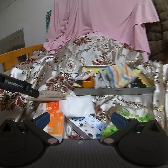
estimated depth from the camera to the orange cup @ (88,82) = 0.37 meters
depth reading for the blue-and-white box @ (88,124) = 0.23 meters
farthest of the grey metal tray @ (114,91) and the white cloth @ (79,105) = the grey metal tray
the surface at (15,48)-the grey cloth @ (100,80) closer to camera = the grey cloth @ (100,80)
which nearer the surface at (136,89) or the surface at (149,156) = the surface at (149,156)
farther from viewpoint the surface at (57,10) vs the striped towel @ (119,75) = the surface at (57,10)
